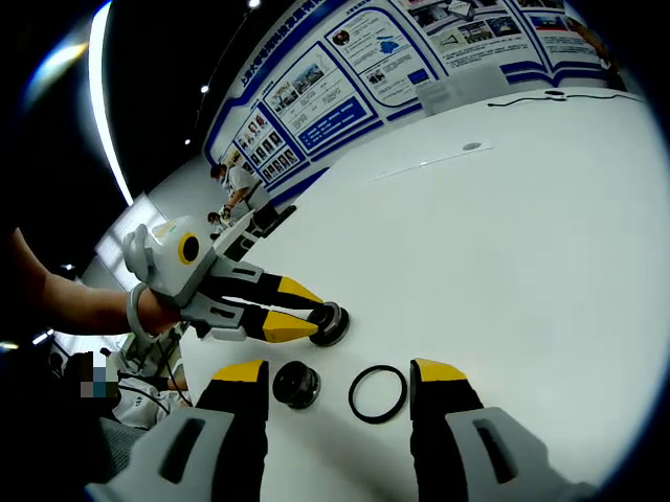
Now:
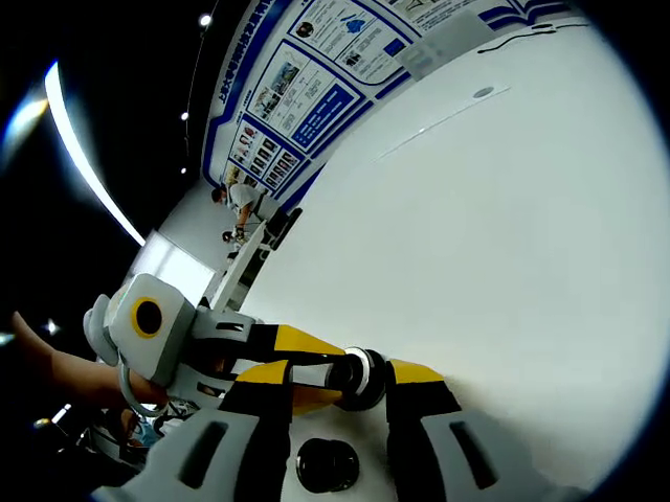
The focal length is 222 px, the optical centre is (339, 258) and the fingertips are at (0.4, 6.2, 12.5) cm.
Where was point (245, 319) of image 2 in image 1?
[256, 269]
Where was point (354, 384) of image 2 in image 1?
[325, 324]
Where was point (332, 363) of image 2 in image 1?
[313, 310]
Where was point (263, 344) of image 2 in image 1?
[268, 287]
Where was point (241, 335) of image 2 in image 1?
[252, 278]
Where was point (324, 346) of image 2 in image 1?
[311, 296]
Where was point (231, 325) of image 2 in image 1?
[245, 271]
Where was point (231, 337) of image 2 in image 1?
[245, 278]
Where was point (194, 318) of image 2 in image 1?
[214, 261]
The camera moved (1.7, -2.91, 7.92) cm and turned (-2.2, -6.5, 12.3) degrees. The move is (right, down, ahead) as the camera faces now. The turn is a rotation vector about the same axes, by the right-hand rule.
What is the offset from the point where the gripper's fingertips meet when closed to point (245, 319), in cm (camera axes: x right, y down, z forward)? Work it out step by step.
In image 1: (256, 269)
Lens distortion: too large to triangulate
Estimated depth ≈ 15.0 cm
Right of the camera ≈ -7.0 cm
Down from the camera ≈ 4.5 cm
From the fingertips = (right, down, depth) - fingertips = (-7.0, 4.5, 15.0) - (0.4, 6.2, 12.5) = (-7.4, -1.7, 2.5) cm
Between the fingers? no
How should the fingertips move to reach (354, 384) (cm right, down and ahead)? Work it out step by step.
In image 1: (325, 324)
Lens distortion: too large to triangulate
Estimated depth ≈ 11.5 cm
Right of the camera ≈ 0.9 cm
Down from the camera ≈ 7.4 cm
From the fingertips = (right, down, depth) - fingertips = (0.9, 7.4, 11.5) - (0.4, 6.2, 12.5) = (0.5, 1.2, -1.0) cm
Between the fingers? maybe
